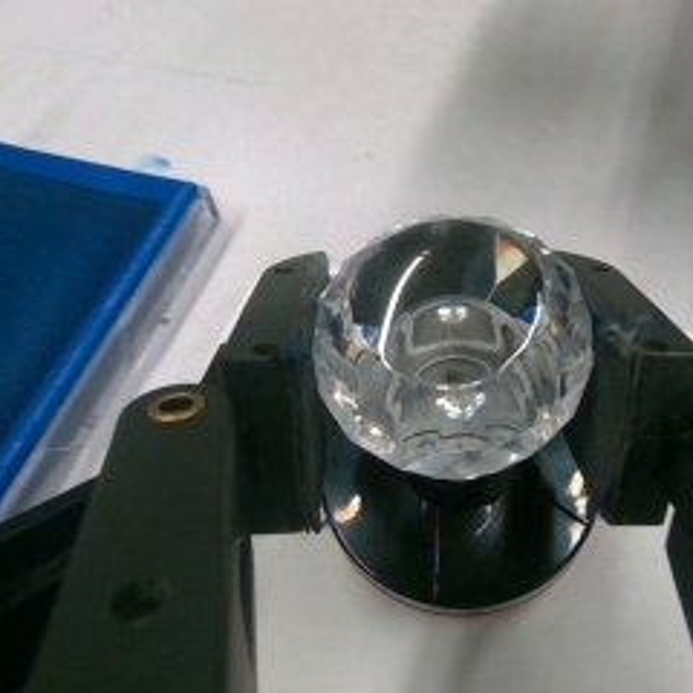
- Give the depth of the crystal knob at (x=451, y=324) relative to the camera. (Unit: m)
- 0.090 meters
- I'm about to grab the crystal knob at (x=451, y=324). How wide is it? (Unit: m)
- 0.038 meters
